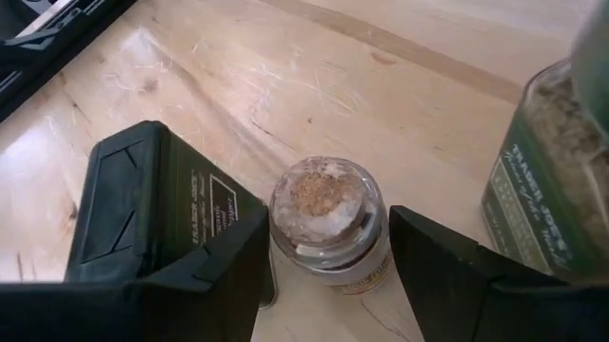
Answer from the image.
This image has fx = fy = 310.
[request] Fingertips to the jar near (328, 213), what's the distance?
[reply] Estimated at 1.7 cm.
